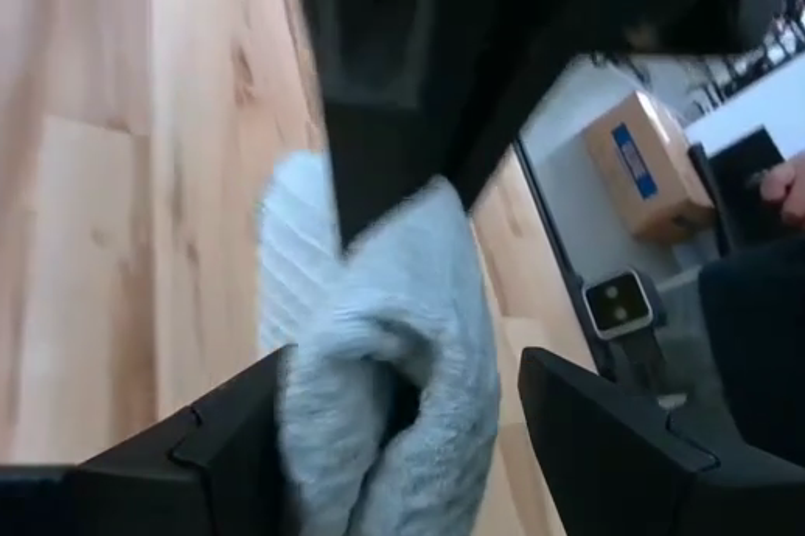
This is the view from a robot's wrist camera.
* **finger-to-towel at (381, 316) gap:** 2.9 centimetres.
